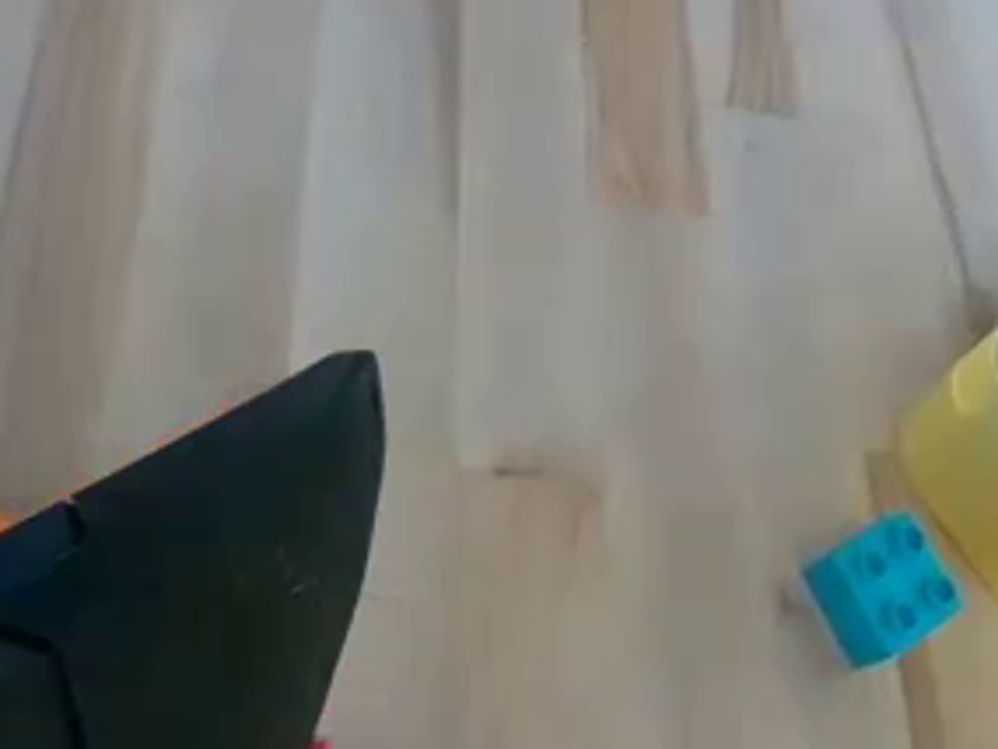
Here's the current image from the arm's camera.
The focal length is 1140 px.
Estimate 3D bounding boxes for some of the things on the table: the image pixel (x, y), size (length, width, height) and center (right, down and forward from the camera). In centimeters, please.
blue toy block: [884, 589], [3.4, 3.3, 2.3], [11.0, 6.3, 33.0] cm

